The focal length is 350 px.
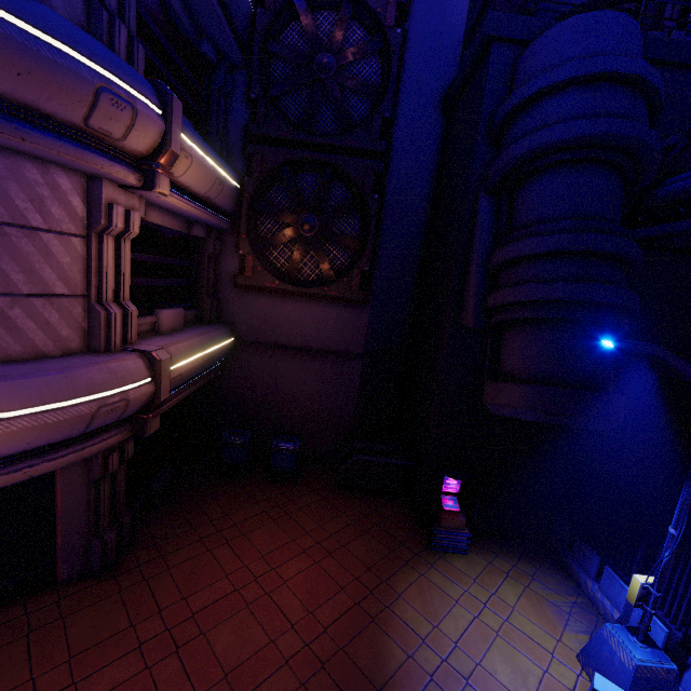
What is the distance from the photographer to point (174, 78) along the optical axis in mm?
8328

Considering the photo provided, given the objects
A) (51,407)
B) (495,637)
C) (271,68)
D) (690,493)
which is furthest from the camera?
(271,68)

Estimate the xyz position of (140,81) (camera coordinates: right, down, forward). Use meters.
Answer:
(-3.20, -4.13, 5.40)

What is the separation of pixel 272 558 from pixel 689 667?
784 centimetres

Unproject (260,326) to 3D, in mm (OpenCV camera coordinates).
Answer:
(-2859, -637, 11656)

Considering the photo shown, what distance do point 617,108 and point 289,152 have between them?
7.61 meters

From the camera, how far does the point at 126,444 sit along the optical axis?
7.27m

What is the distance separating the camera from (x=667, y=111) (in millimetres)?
8859

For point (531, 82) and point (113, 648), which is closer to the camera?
point (113, 648)

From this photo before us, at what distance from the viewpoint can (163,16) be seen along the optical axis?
7.61 m

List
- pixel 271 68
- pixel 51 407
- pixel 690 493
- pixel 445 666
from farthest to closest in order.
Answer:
pixel 271 68, pixel 445 666, pixel 690 493, pixel 51 407

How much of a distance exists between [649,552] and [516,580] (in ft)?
16.1

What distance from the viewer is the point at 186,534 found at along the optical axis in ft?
27.5

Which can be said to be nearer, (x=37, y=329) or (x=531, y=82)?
(x=37, y=329)

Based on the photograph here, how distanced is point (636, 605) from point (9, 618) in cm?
1088

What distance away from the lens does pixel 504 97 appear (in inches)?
346

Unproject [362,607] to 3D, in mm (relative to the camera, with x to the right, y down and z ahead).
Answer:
(344, 5379, 7098)

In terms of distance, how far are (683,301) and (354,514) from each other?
10732mm

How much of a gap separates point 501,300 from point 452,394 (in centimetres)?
312

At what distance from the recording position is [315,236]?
1041 cm

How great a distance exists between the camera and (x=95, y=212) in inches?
229

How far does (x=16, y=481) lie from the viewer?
5043mm
